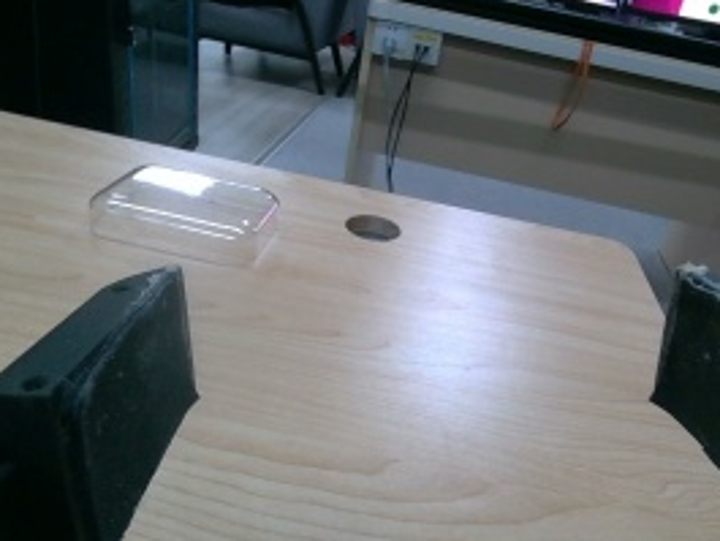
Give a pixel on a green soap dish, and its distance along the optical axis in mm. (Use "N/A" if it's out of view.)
N/A
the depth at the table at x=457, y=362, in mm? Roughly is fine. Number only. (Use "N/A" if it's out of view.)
372
